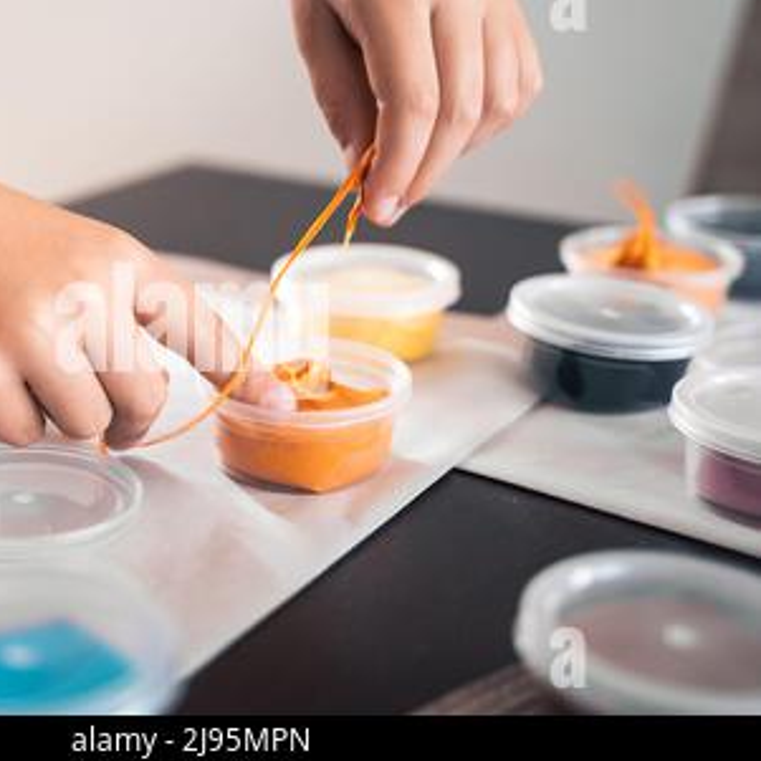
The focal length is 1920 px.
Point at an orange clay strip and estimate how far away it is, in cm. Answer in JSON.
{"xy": [274, 289], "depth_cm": 63.7}
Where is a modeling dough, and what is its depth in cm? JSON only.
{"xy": [307, 438], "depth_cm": 54.3}
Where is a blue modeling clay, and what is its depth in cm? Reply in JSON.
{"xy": [16, 671], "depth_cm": 44.5}
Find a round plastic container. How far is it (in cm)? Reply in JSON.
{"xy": [13, 640], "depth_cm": 45.5}
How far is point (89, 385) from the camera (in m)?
0.518
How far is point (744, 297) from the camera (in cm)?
72.3
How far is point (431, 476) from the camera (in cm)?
55.8
